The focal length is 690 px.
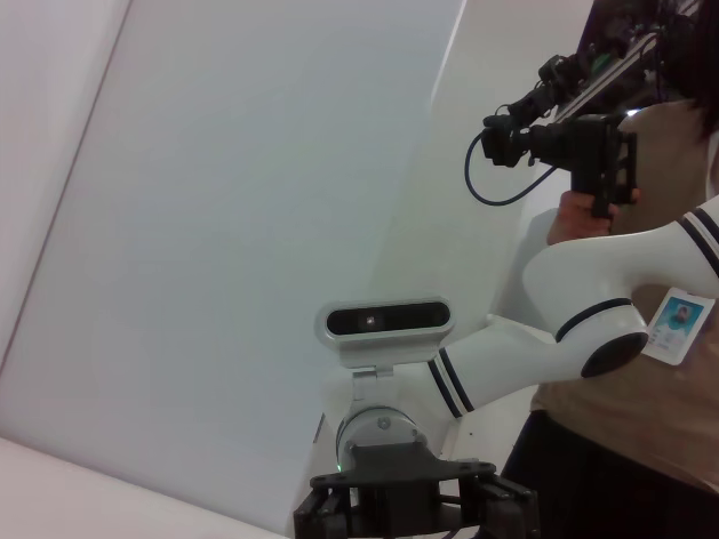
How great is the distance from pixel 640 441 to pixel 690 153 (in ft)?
1.190

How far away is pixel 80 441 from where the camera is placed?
34.48 inches

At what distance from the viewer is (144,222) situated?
0.866m

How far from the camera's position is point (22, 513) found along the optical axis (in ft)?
2.301

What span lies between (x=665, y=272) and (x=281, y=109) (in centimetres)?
50.1

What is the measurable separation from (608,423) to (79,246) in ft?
2.244

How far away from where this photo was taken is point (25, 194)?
802 millimetres

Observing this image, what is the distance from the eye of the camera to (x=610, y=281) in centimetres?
57.2

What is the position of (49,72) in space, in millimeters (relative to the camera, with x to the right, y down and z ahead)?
(-336, -215, 761)

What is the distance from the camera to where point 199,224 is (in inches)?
34.20

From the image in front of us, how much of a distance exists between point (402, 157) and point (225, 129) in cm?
22.4

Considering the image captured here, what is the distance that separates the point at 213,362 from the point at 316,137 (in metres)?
0.313

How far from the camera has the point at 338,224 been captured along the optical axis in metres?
0.879

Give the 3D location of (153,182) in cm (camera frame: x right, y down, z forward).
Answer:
(-25.5, -10.9, 86.5)

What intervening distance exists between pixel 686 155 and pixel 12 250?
32.53 inches

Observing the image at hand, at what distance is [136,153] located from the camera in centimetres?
86.3

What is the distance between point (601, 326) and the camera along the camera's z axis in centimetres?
55.2

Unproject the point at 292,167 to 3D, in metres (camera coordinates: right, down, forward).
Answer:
(-0.085, -0.129, 0.874)
